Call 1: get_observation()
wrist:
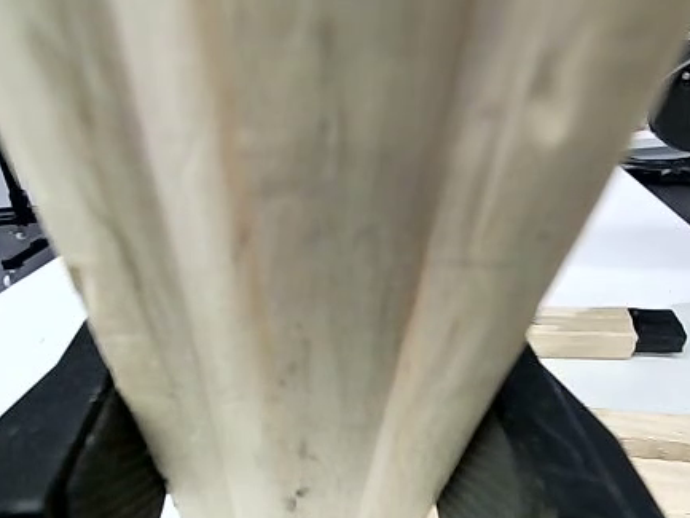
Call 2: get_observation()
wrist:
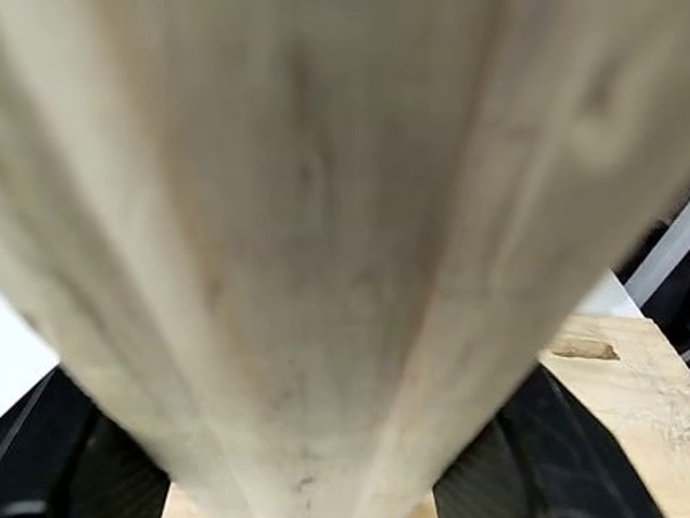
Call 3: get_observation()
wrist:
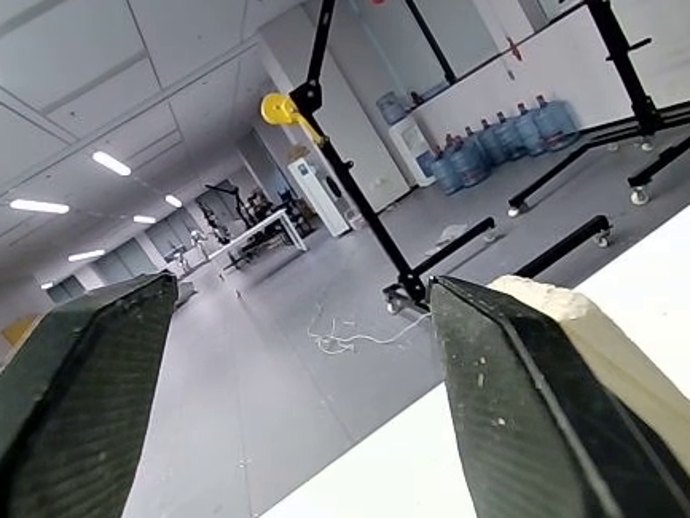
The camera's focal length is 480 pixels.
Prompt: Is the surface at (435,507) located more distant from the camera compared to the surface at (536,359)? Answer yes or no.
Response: Yes.

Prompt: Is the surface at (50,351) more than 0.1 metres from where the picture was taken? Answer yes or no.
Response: No.

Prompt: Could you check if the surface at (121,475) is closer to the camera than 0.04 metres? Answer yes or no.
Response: No.

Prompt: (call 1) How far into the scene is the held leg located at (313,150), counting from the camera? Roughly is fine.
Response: About 0.04 metres.

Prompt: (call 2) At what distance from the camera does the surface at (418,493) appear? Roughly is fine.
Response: About 0.07 metres.

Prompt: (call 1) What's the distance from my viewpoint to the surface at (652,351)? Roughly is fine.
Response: About 0.34 metres.

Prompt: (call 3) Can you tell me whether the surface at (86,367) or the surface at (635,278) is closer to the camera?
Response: The surface at (86,367).

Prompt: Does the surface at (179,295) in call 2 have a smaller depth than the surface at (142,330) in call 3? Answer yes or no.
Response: Yes.

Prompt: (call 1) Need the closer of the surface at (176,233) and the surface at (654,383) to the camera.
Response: The surface at (176,233).

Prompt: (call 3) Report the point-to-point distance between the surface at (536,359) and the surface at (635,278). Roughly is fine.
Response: About 0.55 metres.

